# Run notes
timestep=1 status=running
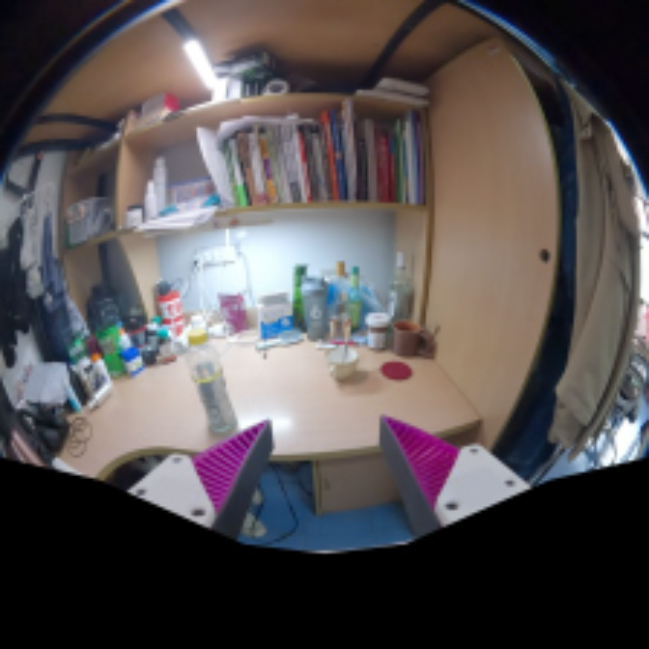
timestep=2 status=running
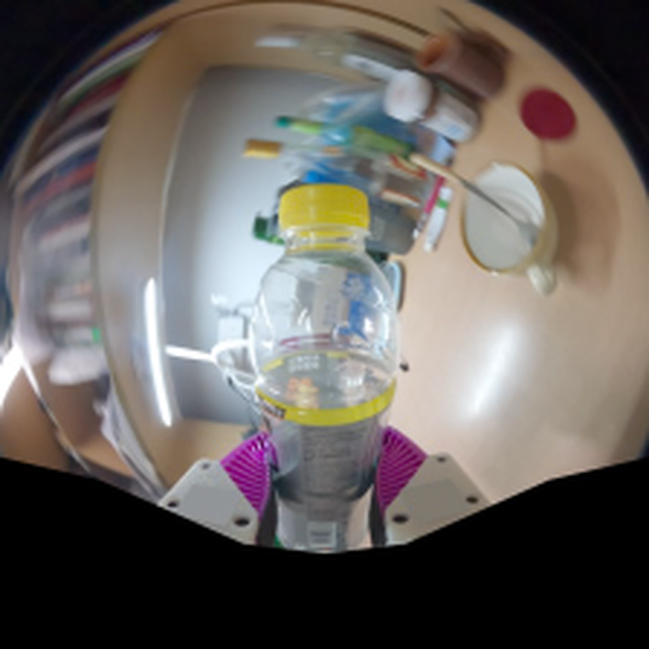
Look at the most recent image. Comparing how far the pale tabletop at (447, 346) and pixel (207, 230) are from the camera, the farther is pixel (207, 230).
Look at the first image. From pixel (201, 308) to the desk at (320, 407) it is 0.743 metres.
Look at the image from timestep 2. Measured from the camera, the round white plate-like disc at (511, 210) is 0.159 metres away.
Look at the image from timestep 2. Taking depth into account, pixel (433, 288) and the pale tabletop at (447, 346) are 0.088 metres apart.
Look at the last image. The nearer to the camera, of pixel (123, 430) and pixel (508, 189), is pixel (508, 189).
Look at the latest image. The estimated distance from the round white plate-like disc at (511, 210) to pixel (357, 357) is 0.205 metres.
